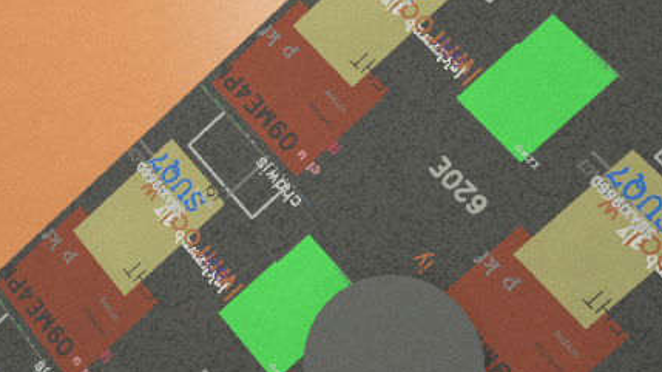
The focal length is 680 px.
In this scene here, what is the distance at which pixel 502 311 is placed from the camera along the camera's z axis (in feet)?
1.113

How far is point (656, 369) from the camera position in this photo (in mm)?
328

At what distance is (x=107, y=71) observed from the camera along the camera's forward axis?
4.534 feet

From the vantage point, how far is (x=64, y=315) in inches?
14.31

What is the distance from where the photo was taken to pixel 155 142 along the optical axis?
372 mm

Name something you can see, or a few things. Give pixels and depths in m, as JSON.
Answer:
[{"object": "coaster", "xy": [391, 360], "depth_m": 0.337}]

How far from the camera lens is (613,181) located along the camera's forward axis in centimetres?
34.3

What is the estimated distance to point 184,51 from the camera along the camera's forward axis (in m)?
1.369

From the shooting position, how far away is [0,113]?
1396 millimetres
